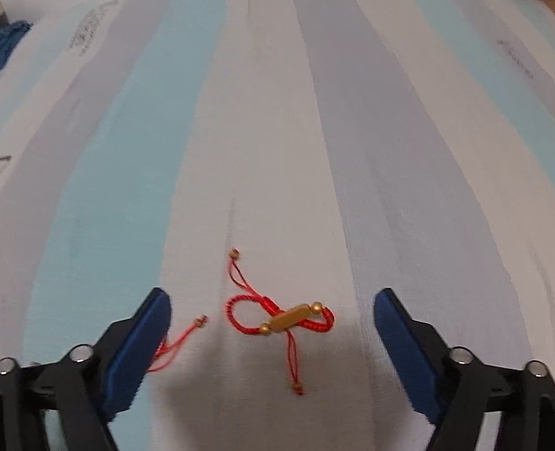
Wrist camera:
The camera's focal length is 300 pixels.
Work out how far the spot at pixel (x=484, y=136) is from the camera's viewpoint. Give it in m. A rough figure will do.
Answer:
0.30 metres.
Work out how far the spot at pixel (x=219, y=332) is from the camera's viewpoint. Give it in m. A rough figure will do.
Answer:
0.20 metres.
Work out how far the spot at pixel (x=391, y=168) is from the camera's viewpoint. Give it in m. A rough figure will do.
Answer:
0.28 metres.
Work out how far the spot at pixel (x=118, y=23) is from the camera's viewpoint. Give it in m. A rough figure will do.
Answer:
0.54 metres.
